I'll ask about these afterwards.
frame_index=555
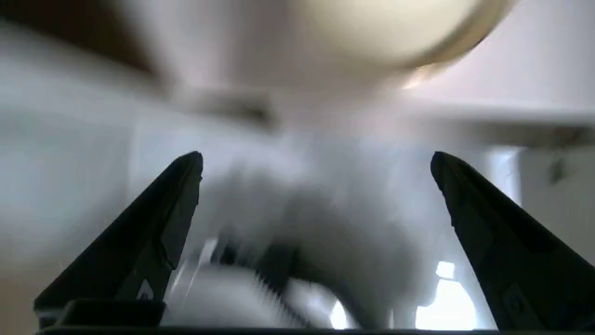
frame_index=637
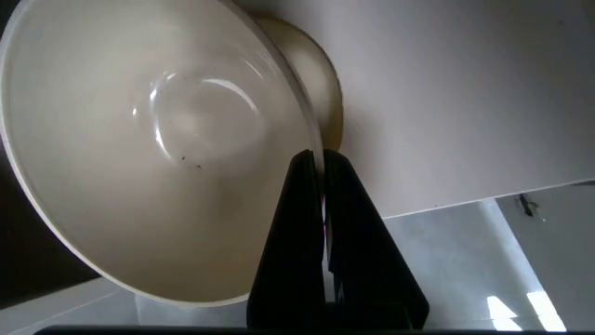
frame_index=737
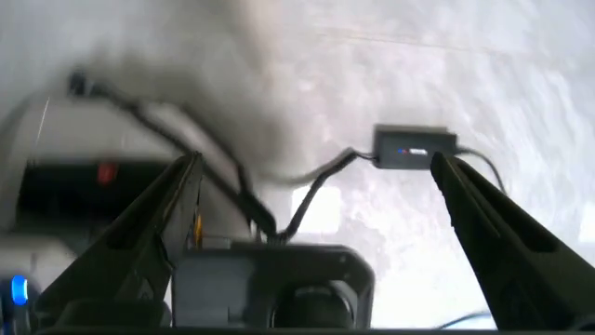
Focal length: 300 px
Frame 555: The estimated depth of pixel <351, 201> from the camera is 25 inches.
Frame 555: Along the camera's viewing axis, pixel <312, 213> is 26 inches out.
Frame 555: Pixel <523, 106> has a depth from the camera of 8 inches.
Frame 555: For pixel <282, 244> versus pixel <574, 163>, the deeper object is pixel <282, 244>.
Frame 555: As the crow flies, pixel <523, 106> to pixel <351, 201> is 17 inches.
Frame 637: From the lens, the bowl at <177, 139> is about 7 inches away.
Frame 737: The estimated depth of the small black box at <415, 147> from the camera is 28 inches.
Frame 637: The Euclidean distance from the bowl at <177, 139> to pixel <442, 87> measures 7 inches.
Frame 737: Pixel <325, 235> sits 32 inches from the camera.
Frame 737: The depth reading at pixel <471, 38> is 29 inches.
